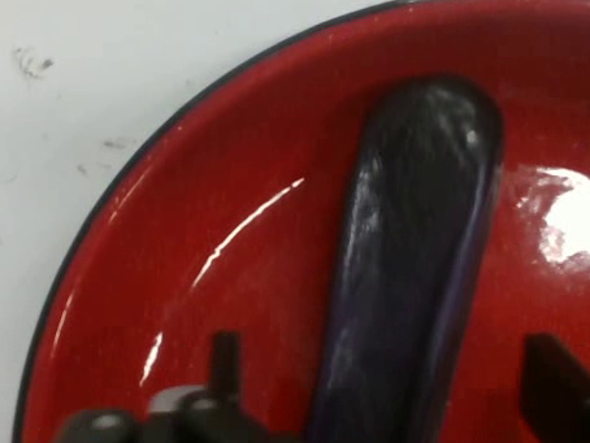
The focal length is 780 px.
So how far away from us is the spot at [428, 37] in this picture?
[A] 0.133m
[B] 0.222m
[B] 0.222m
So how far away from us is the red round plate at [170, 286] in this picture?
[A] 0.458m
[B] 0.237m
[B] 0.237m
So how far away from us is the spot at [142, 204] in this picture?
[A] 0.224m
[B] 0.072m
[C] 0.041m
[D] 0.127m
[A] 0.224m
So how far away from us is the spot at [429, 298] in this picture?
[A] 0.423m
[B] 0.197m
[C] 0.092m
[B] 0.197m
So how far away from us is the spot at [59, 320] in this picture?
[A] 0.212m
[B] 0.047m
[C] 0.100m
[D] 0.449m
[A] 0.212m
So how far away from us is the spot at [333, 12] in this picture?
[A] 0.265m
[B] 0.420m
[A] 0.265m
